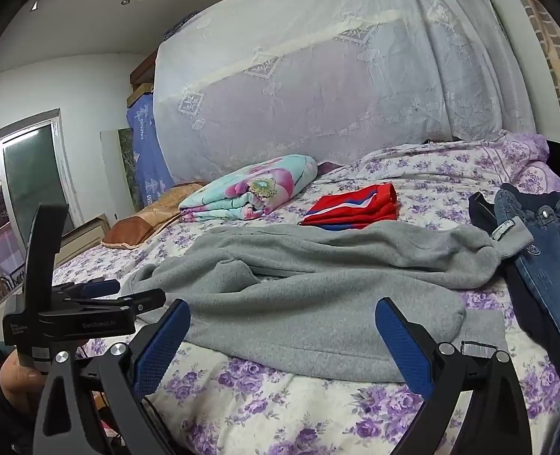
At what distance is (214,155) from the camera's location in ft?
3.80

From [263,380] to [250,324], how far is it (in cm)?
9.5

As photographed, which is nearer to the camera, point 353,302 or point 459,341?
point 459,341

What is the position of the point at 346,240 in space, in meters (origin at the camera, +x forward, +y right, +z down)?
(0.357, 0.106, 0.020)

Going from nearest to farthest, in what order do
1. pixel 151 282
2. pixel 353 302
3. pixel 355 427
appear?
pixel 355 427
pixel 353 302
pixel 151 282

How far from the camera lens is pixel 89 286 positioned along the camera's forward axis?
19.1 centimetres

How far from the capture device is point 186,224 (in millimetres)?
817

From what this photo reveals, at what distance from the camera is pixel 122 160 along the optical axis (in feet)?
5.10

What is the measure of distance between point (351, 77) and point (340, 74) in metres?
0.05

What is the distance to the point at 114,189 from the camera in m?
1.51

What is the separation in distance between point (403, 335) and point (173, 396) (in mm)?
244

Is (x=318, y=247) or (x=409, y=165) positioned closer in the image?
(x=318, y=247)

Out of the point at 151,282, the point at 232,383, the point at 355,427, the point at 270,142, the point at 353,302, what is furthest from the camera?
the point at 270,142

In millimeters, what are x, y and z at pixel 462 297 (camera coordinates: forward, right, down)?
(216, 231, 86)

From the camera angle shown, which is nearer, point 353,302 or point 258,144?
point 353,302

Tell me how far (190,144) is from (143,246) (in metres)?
0.70

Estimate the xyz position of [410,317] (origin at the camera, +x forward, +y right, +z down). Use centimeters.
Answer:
(19.3, 13.1, 8.9)

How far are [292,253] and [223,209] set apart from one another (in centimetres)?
44.0

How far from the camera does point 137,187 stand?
162.8cm

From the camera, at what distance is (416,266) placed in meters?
0.28

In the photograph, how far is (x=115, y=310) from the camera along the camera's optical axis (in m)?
0.13

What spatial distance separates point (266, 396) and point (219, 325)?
0.448ft

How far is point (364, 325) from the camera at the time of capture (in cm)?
20.1
